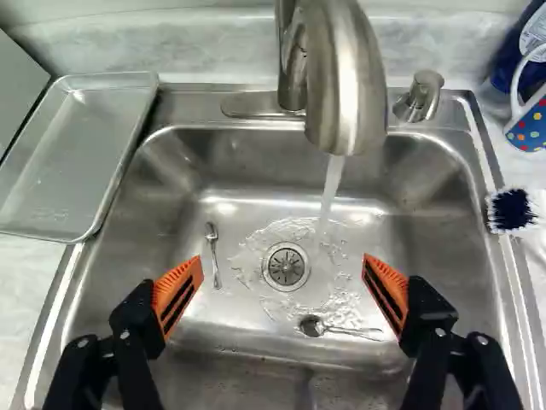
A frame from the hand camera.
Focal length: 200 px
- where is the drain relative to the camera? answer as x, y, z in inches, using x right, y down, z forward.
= 0.4, 4.5, 18.0
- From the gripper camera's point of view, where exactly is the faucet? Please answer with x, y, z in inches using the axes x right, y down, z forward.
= 1.1, -3.0, 4.3
